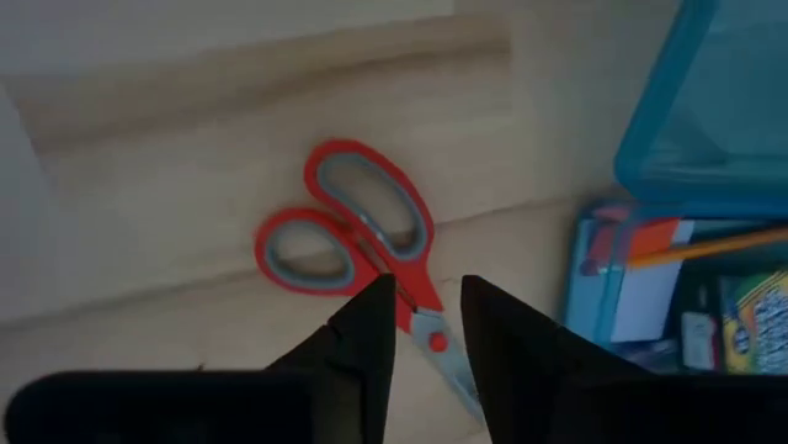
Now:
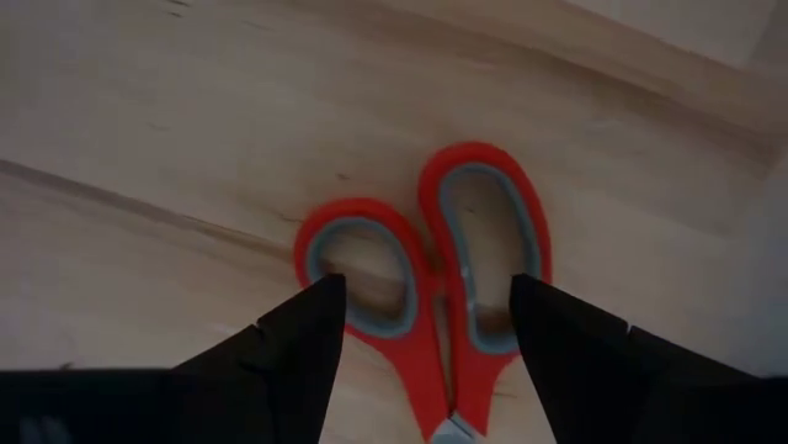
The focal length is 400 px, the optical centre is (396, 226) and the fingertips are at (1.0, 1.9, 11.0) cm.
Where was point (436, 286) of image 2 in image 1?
[355, 237]
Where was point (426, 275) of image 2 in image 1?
[344, 234]
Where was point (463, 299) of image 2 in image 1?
[373, 235]
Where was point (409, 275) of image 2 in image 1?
[335, 241]
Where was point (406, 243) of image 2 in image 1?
[322, 223]
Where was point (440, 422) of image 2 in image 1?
[410, 318]
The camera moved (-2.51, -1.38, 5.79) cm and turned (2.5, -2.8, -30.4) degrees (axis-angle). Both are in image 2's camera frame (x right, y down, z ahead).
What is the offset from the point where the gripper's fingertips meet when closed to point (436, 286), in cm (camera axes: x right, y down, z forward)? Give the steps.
Same point in image 1: (355, 237)
Lens distortion: small
Without the rotation = (355, 237) rotated by (-2.5, 2.8, 30.4) degrees = (369, 236)
Parallax in x = 369 - 436 = -67 px
Pixels from centre = 369 - 396 = -27 px
Depth = (focal length × move right - pixels from centre × move ahead) / parallax = (400 × (-2.51) - (-27) × 5.79) / (-67) = (-1004 - (-156.33)) / (-67) = -847.67 / (-67) = 12.7 cm
Right of the camera = (x - centre x) × depth / focal length = (436 - 396) × 12.7 / 400 = 1.3 cm
Down from the camera = (y - centre y) × depth / focal length = (286 - 226) × 12.7 / 400 = 1.9 cm
From the fingertips = (right, down, depth) - fingertips = (1.3, 1.9, 12.7) - (1.0, 1.9, 11.0) = (0.3, 0.0, 1.7) cm
Between the fingers? no
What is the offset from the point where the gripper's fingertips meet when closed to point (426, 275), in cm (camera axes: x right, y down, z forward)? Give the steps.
Same point in image 1: (344, 234)
Lens distortion: small
Without the rotation = (344, 234) rotated by (-2.5, 2.8, 30.4) degrees = (361, 228)
Parallax in x = 361 - 426 = -65 px
Pixels from centre = 361 - 396 = -35 px
Depth = (focal length × move right - pixels from centre × move ahead) / parallax = (400 × (-2.51) - (-35) × 5.79) / (-65) = (-1004 - (-202.65)) / (-65) = -801.35 / (-65) = 12.3 cm
Right of the camera = (x - centre x) × depth / focal length = (426 - 396) × 12.3 / 400 = 0.9 cm
Down from the camera = (y - centre y) × depth / focal length = (275 - 226) × 12.3 / 400 = 1.5 cm
From the fingertips = (right, down, depth) - fingertips = (0.9, 1.5, 12.3) - (1.0, 1.9, 11.0) = (-0.1, -0.4, 1.3) cm
Between the fingers? maybe
